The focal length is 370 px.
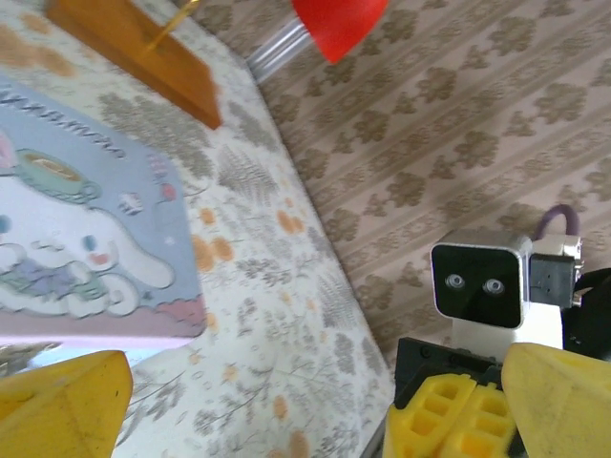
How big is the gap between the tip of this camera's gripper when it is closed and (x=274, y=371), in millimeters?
291

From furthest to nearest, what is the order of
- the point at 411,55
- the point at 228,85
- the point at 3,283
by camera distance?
1. the point at 411,55
2. the point at 228,85
3. the point at 3,283

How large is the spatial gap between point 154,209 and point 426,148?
552 mm

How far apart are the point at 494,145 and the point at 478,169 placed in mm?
45

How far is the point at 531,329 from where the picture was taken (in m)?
0.176

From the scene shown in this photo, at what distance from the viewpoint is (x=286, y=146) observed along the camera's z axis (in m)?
0.786

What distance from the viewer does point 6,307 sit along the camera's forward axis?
13.1 centimetres

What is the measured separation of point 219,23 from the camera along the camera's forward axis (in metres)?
0.691

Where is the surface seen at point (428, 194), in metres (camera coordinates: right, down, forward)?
(0.210, -0.063, 0.655)

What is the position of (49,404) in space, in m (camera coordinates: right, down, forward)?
(-0.048, 0.032, 0.068)

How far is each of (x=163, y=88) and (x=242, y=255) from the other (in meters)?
0.213

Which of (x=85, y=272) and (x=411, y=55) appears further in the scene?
(x=411, y=55)

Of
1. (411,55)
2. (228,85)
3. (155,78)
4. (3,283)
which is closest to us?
(3,283)

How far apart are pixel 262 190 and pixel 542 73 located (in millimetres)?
487

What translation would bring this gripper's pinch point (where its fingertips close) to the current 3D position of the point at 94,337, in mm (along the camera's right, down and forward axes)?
(-91, 11, 60)

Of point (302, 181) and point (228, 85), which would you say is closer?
point (228, 85)

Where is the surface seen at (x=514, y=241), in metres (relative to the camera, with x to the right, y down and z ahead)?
(0.094, 0.006, 0.169)

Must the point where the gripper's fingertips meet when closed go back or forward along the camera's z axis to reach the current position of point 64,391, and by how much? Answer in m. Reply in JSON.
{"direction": "back", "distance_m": 0.022}

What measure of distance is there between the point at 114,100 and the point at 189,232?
0.677ft

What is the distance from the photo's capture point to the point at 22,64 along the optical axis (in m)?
0.284

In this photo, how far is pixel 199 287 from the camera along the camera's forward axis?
22.0cm

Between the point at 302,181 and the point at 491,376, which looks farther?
the point at 302,181

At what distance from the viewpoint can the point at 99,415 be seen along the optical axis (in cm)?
8.2

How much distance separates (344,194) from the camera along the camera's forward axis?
2.372 ft

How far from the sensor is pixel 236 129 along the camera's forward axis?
56.7 centimetres

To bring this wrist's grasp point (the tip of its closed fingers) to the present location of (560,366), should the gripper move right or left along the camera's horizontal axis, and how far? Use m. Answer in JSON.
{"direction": "right", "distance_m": 0.050}

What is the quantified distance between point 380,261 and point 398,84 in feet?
1.089
